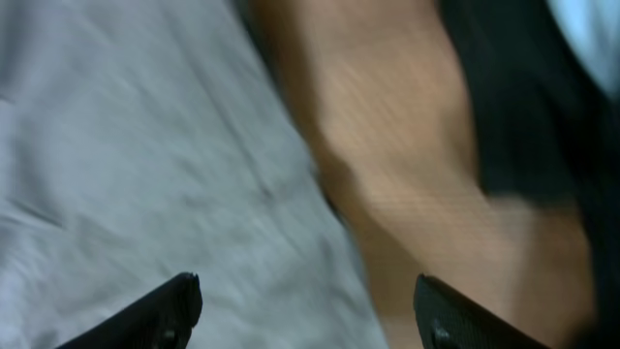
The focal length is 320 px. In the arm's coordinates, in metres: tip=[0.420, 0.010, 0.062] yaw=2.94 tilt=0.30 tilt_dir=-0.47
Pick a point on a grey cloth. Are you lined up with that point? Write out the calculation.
Grey cloth: at (158, 185)
Where the gripper would land: (348, 194)
Offset right in the image ≈ -0.121 m
Offset up in the image ≈ -0.011 m (measured in the arm's xy plane; from this camera angle, the point appears above the landing spot)
Image right, in the arm's axes = (cos(yaw), sin(yaw)) = (cos(2.94), sin(2.94)) = (-0.980, 0.200)
Image up, in the arm's axes = (-sin(yaw), cos(yaw)) = (-0.200, -0.980)
Move = offset right × image right + offset up × image up = -0.121 × (-0.980, 0.200) + (-0.011) × (-0.200, -0.980) = (0.121, -0.013) m
New position = tip + move = (0.420, 0.010) + (0.121, -0.013) = (0.541, -0.003) m
Distance to move = √(0.121² + (-0.013)²) = 0.122 m
Lined up (within 0.02 m)? 0.122 ≥ 0.02, so no
